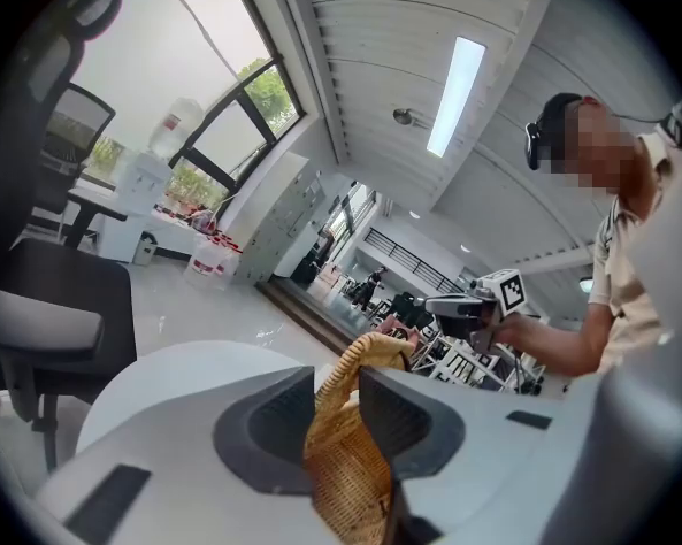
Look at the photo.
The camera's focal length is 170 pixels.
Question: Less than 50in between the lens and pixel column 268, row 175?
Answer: No.

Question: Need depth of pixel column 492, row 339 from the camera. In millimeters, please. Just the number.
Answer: 260

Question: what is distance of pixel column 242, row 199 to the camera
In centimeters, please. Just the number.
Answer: 206.1

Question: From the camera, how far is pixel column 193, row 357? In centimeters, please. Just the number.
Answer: 21.6

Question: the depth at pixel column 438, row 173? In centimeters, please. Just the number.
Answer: 217.7

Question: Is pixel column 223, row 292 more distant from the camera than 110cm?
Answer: Yes.

